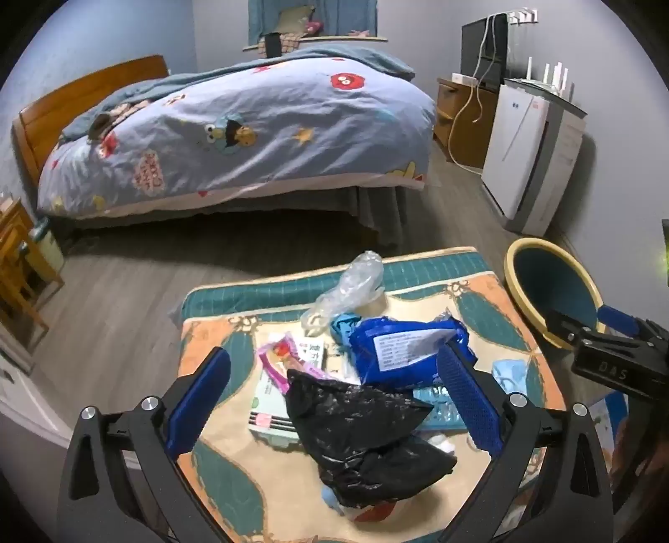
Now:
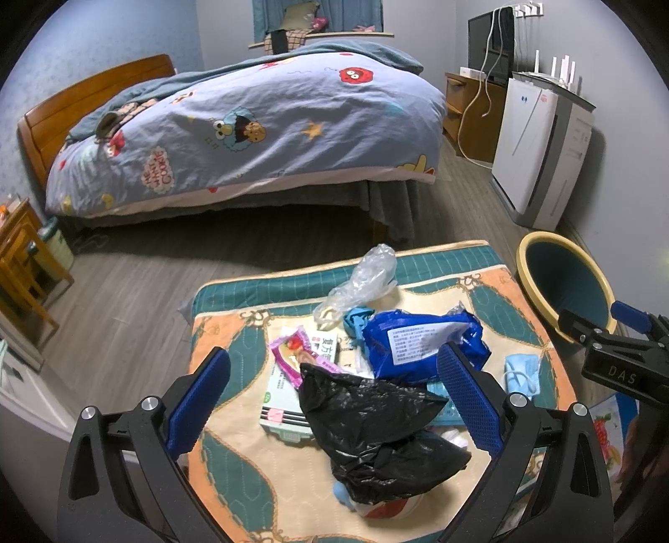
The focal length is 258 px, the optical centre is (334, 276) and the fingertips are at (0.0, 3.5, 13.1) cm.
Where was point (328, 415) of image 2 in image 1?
[315, 421]
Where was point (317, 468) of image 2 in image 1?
[306, 473]
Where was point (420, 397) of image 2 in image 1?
[406, 403]
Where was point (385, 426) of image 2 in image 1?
[371, 432]
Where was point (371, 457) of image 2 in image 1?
[357, 462]
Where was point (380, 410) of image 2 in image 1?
[366, 416]
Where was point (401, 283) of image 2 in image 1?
[388, 290]
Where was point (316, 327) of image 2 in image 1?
[304, 333]
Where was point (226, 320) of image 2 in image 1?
[215, 325]
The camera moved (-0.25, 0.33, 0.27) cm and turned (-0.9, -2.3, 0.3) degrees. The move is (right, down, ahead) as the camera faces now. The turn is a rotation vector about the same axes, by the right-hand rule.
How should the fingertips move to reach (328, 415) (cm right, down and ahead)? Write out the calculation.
Match in image 1: (315, 421)
Lens distortion: too large to triangulate
Estimated depth ≈ 17.3 cm
Right of the camera ≈ -0.5 cm
Down from the camera ≈ 10.5 cm
Offset = (right, down, depth) − fingertips = (-0.5, 10.5, 17.3) − (0.0, 3.5, 13.1) = (-0.5, 7.0, 4.2) cm
Would closing now pinch that exact spot? no
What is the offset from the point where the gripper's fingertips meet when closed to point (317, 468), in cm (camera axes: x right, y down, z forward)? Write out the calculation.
Match in image 1: (306, 473)
Lens distortion: too large to triangulate
Estimated depth ≈ 21.5 cm
Right of the camera ≈ -1.8 cm
Down from the camera ≈ 20.2 cm
Offset = (right, down, depth) − fingertips = (-1.8, 20.2, 21.5) − (0.0, 3.5, 13.1) = (-1.8, 16.7, 8.4) cm
Would closing now pinch that exact spot? no
